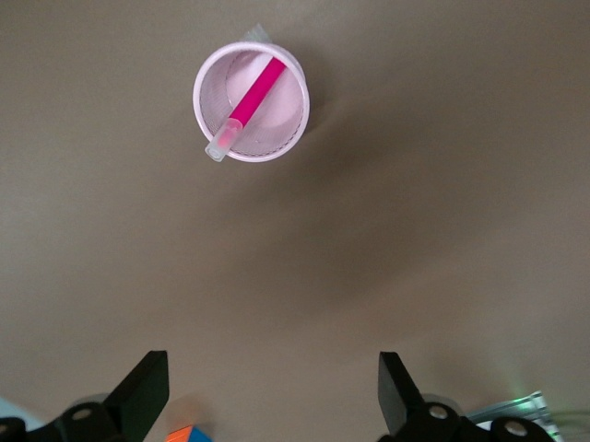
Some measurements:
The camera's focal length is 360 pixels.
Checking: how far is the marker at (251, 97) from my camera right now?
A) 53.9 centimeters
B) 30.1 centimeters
B)

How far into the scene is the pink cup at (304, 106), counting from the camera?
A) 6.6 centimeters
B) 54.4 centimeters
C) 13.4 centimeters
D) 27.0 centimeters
D)

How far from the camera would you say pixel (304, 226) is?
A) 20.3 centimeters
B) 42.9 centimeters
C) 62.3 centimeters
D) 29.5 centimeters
B)

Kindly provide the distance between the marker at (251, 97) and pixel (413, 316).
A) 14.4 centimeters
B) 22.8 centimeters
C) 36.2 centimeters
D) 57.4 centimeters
C)

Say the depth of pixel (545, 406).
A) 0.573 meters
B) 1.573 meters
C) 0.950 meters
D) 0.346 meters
A)

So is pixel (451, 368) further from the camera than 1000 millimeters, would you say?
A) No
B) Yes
A)

